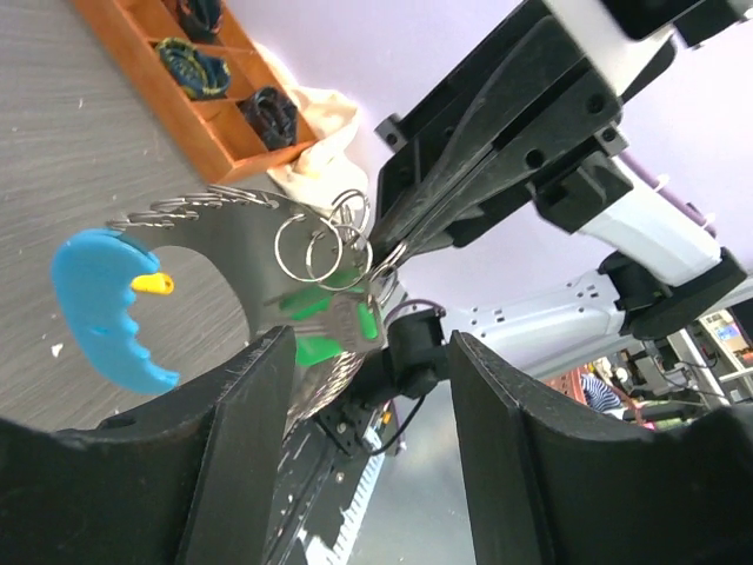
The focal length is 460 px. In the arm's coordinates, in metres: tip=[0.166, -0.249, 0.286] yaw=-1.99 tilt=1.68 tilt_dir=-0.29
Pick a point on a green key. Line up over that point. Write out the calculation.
Green key: pixel (315, 344)
Where the gripper would land: (7, 545)
Error right in the image ≈ 0.007 m
Error up in the image ≈ 0.022 m
Image right, in the arm's axes = (cos(yaw), sin(yaw)) = (cos(-1.99), sin(-1.99)) = (-0.407, -0.913)
Image up, in the arm's axes = (-sin(yaw), cos(yaw)) = (0.913, -0.407)
Move = error right × image right + error up × image up = 0.007 × (-0.407, -0.913) + 0.022 × (0.913, -0.407) = (0.017, -0.015) m
Target = tip + move = (0.166, -0.249) + (0.017, -0.015) = (0.183, -0.264) m
Distance to move = √(0.017² + (-0.015)²) = 0.023 m
Lined up before the move (within 0.02 m)? 0.023 ≥ 0.02, so no
